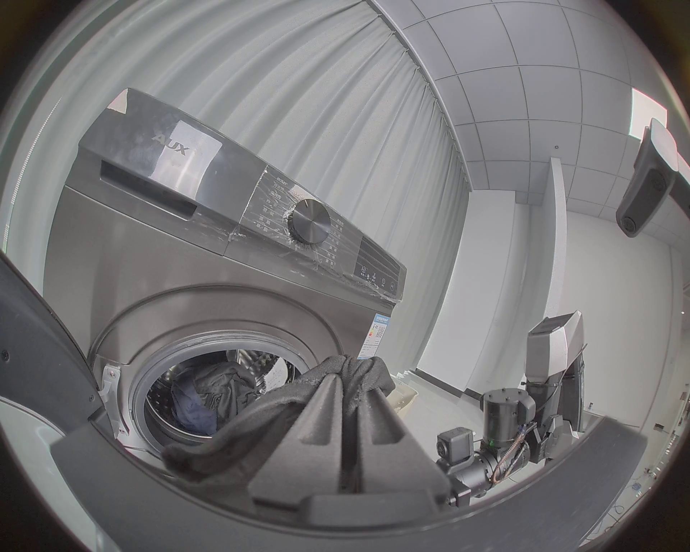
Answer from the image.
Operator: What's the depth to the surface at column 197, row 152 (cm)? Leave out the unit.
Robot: 13.9
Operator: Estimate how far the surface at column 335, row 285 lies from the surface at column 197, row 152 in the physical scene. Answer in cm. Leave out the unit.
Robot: 25.3
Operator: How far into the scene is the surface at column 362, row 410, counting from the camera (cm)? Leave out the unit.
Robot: 6.7
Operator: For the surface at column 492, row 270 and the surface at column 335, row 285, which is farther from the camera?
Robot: surface at column 492, row 270
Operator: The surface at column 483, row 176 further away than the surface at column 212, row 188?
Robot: yep
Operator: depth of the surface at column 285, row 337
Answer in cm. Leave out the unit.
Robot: 27.2
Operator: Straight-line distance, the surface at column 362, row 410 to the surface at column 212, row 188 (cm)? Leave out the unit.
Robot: 22.2
